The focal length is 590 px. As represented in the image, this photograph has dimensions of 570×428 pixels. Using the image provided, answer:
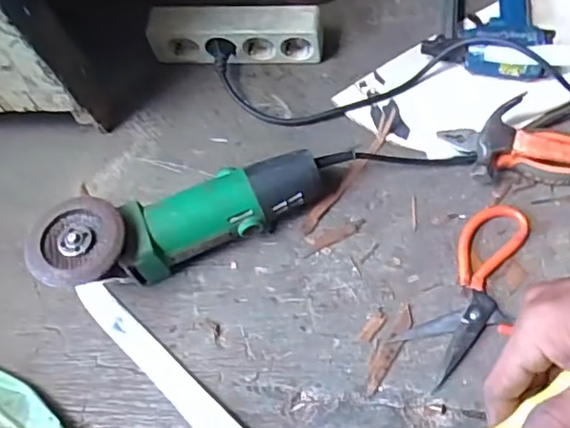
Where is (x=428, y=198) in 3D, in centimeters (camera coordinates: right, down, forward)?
(14.9, -1.6, 60.3)

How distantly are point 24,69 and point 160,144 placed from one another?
153 mm

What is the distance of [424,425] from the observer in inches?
19.98

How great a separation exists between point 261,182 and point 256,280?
0.320 feet

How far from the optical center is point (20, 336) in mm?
583

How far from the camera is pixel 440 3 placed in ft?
2.319

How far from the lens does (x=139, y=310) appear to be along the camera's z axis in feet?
1.893

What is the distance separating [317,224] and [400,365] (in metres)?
0.161

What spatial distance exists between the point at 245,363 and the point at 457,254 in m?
0.227

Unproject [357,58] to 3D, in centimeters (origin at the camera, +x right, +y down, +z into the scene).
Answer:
(8.5, -18.3, 68.4)

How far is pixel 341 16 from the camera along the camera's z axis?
0.720 metres

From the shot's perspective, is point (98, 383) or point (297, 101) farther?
point (297, 101)

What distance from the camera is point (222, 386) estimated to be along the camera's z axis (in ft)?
1.775

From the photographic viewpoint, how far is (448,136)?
1.995 ft

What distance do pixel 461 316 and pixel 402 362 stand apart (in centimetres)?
7.0

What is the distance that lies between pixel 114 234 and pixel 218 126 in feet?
0.642

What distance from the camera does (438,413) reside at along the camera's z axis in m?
0.510

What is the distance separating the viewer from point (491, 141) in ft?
1.865

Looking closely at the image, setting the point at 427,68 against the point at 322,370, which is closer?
the point at 322,370

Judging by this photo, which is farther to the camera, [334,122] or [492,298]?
[334,122]

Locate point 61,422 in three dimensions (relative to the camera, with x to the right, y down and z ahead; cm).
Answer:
(-19.4, 18.2, 53.1)
